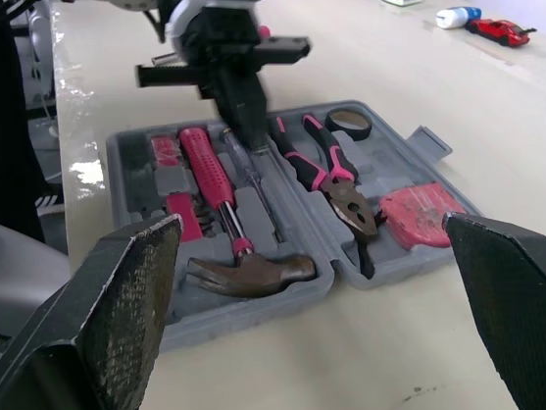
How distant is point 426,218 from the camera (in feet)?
0.87

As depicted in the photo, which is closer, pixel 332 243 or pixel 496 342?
pixel 496 342

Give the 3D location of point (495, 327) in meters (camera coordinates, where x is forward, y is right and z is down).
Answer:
(0.079, 0.047, 0.026)

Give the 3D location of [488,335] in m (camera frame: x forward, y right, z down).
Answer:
(0.082, 0.047, 0.028)

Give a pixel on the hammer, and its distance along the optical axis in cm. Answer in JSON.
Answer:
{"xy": [252, 272], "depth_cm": 23.0}

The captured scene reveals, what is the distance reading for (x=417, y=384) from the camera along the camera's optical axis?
0.20 m

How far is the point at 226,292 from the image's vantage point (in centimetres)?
22.4

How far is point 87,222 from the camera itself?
0.894ft

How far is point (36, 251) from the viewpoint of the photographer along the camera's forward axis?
392mm

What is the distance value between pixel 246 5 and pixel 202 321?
0.654ft

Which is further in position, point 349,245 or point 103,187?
point 103,187

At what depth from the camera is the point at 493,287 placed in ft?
0.26

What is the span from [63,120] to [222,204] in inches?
8.42

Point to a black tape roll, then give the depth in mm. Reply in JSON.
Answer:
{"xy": [347, 119], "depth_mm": 360}

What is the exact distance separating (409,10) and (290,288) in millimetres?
657

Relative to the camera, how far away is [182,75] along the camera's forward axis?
257 millimetres

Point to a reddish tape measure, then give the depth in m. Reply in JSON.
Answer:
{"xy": [419, 212], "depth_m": 0.269}

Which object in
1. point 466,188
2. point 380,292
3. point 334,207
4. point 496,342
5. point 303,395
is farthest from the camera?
point 466,188

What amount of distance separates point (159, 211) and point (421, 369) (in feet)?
0.62

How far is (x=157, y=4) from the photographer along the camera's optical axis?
282 millimetres
